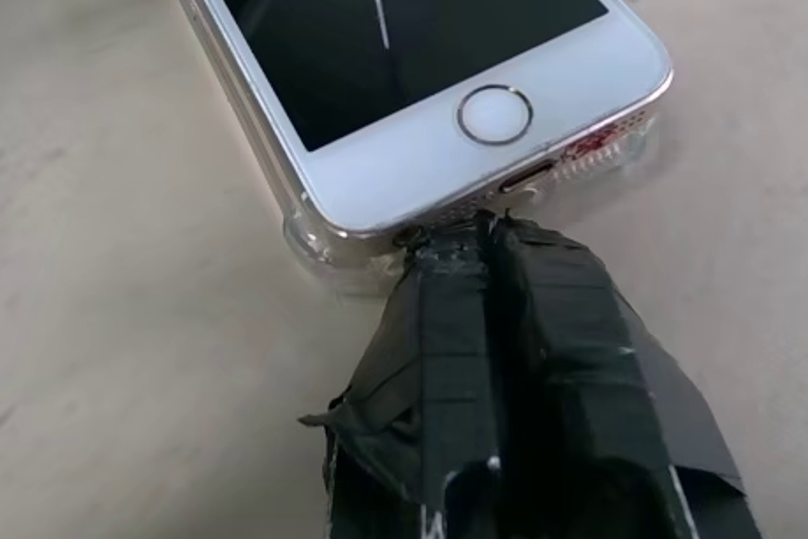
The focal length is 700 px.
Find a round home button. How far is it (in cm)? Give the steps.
Position in the image: (493, 115)
Endpoints: (471, 91), (519, 138)
Size in the image = sqrt((519 - 471)^2 + (138 - 91)^2) = 67 px
Actual size ≈ 1.0 cm
Depth = focal length * actual size / size in the image = 700 * 1.0 / 67 = 10.4 cm
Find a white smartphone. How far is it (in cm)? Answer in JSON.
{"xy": [484, 57], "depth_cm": 10.8}
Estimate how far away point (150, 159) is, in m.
0.12
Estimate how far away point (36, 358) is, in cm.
10.4
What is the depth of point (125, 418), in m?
0.10
